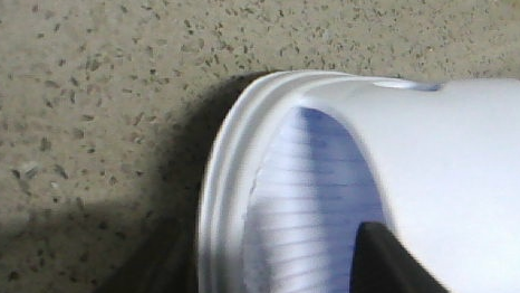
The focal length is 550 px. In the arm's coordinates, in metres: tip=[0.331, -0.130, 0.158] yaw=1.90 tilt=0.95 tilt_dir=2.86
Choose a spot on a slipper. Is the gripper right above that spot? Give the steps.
Slipper: at (483, 186)
Spot straight below the gripper: (238, 263)
Gap right in the picture ≈ 0.068 m
Gap up in the picture ≈ 0.025 m
Picture right, in the arm's axes = (cos(yaw), sin(yaw)) = (cos(1.90), sin(1.90)) = (-0.323, 0.946)
Picture up, in the arm's axes = (-sin(yaw), cos(yaw)) = (-0.946, -0.323)
Move = gap right · picture right + gap up · picture up = 0.068 · (-0.323, 0.946) + 0.025 · (-0.946, -0.323) = (-0.046, 0.056) m
New position = tip + move = (0.331, -0.130) + (-0.046, 0.056) = (0.285, -0.074) m
Distance to move = √((-0.046)² + 0.056²) = 0.072 m
Lined up (within 0.02 m)? 0.072 ≥ 0.02, so no
